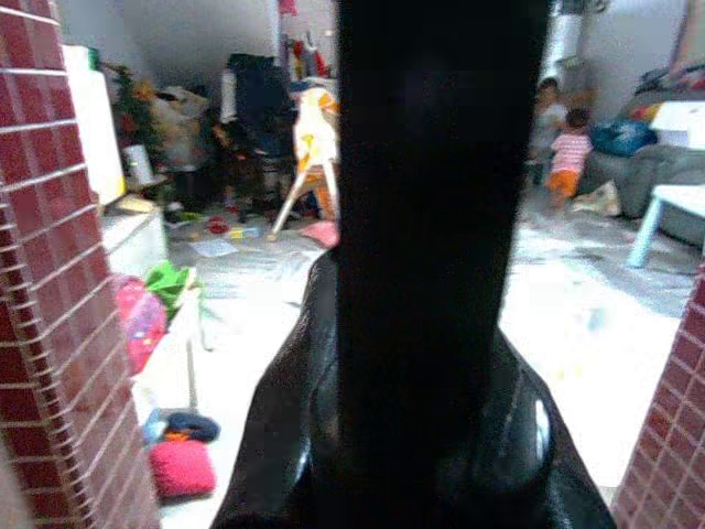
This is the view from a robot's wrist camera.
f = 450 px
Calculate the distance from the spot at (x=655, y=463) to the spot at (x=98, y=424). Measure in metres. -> 0.882 meters
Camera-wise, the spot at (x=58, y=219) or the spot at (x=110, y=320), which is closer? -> the spot at (x=58, y=219)
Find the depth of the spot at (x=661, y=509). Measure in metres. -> 0.757 meters
